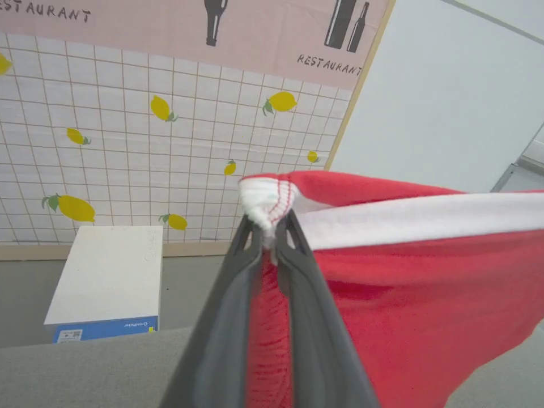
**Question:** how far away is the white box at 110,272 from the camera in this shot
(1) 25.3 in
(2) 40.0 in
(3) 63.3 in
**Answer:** (1)

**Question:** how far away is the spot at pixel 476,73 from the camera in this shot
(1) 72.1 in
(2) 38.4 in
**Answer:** (2)

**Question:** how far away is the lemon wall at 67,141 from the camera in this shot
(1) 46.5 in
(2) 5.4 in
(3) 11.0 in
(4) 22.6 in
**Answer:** (4)

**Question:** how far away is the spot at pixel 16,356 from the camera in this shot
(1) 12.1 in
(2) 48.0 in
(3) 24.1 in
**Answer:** (1)

